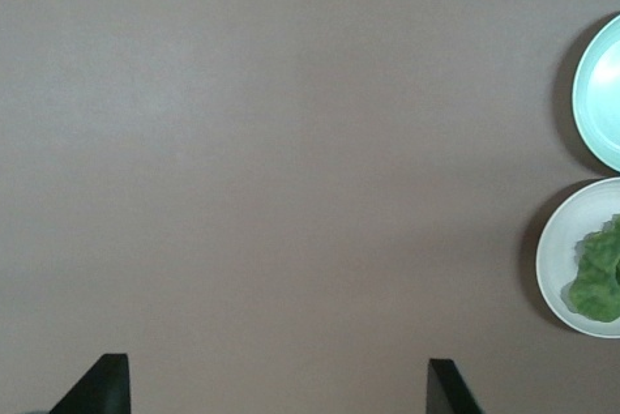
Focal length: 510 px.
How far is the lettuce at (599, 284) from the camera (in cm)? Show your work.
Actual span ≈ 11.1 cm
Opposite edges: (598, 320), (602, 229)
Apparent span = √((602 − 598)² + (320 − 229)²) = 91 px
Distance = focal length × actual span / apparent span = 510 × 11.1 / 91 = 62.2 cm
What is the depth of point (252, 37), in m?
0.587
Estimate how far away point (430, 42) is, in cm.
58.7
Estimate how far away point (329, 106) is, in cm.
59.8
